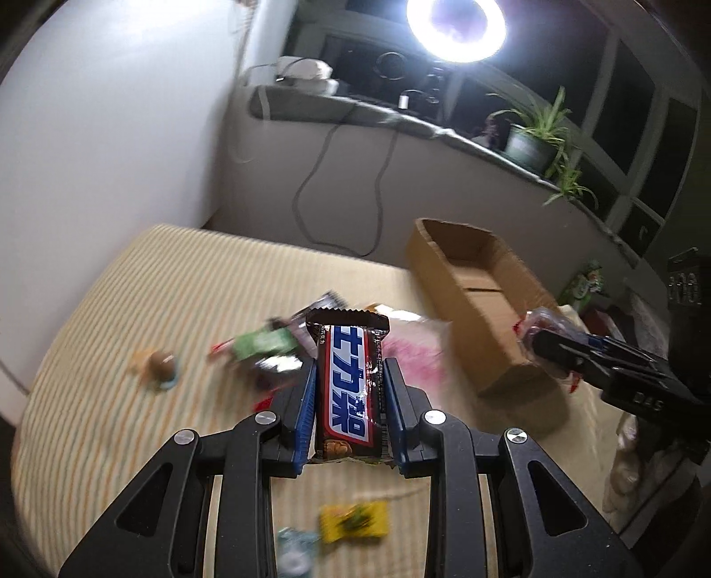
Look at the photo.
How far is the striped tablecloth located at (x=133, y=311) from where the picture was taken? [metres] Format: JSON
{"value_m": 0.210}

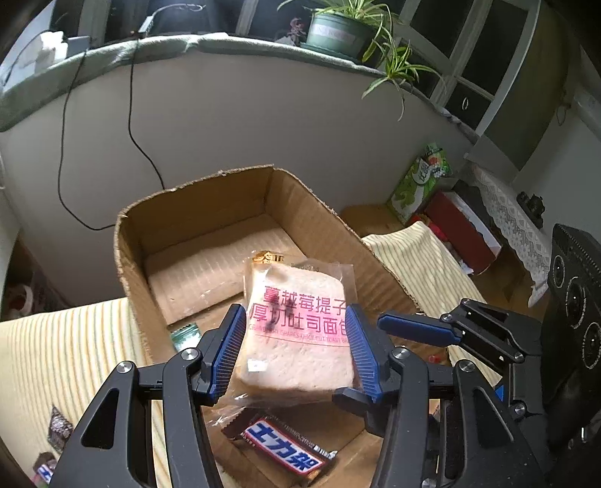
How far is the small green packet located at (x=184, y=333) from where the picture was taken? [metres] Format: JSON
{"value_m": 0.160}

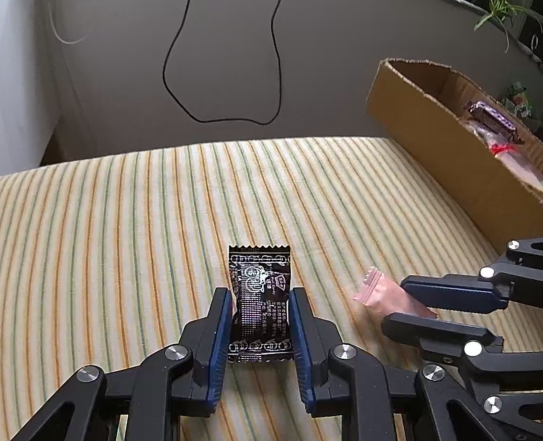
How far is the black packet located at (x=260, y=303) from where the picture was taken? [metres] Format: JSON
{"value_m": 0.117}

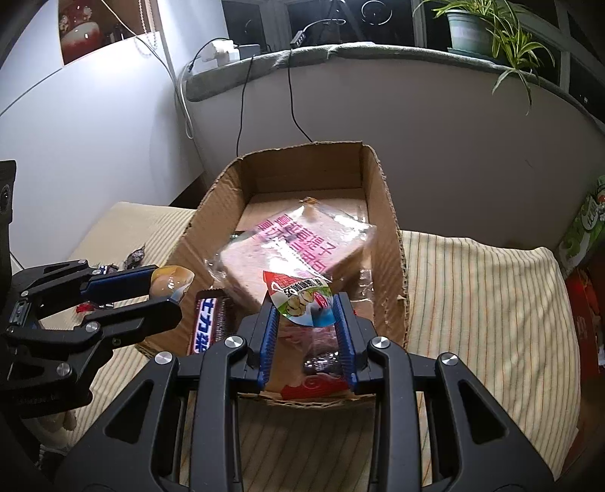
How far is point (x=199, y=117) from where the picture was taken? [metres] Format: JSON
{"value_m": 0.554}

